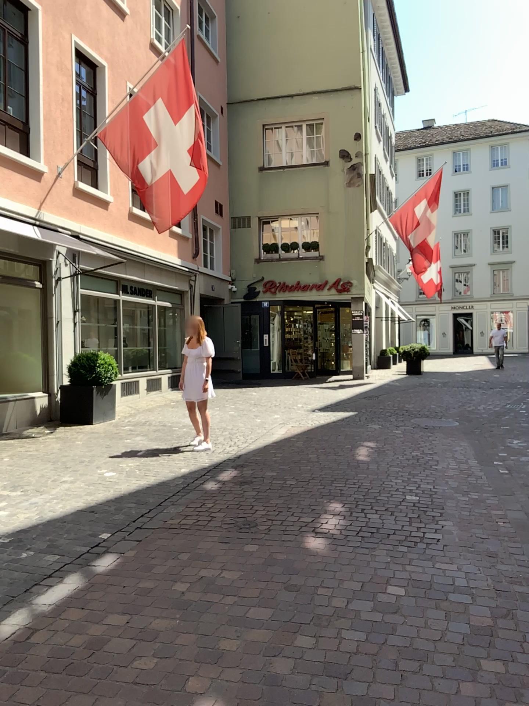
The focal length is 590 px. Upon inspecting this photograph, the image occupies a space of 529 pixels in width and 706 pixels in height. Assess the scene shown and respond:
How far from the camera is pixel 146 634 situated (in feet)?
9.06

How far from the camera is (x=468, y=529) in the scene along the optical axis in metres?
4.15

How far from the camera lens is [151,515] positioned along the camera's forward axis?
4.62 meters

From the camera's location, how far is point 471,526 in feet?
13.8

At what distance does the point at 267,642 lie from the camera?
266 centimetres

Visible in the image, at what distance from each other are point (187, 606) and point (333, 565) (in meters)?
0.94

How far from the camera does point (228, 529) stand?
4180 mm

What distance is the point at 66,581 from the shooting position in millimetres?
3398

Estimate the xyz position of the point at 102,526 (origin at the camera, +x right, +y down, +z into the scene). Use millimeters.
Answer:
(-1221, 1311, 4406)

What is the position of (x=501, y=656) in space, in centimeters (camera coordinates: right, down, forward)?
(102, 132, 256)

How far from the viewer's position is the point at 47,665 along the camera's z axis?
2510 millimetres

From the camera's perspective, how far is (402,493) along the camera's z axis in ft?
16.1

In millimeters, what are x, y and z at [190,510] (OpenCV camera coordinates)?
(-598, 1261, 4680)

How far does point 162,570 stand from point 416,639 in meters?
1.54
